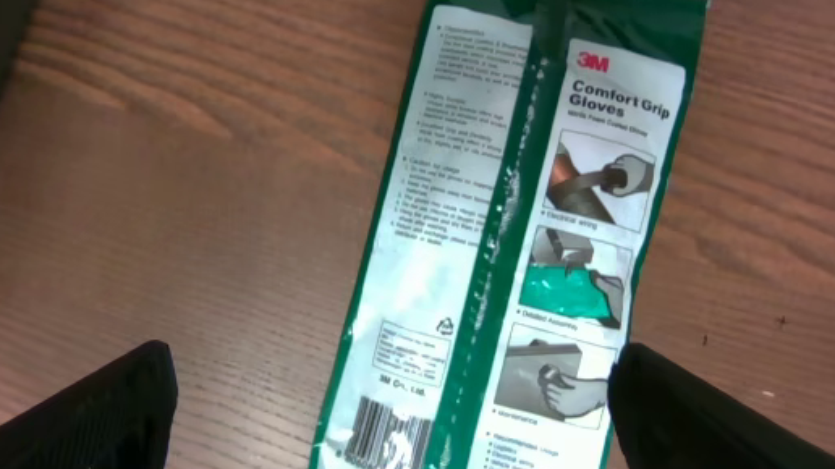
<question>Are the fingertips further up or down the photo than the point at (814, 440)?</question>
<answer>Up</answer>
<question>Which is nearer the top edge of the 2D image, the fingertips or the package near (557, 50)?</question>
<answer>The package near (557, 50)</answer>
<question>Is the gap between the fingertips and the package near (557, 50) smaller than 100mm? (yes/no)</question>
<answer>No</answer>
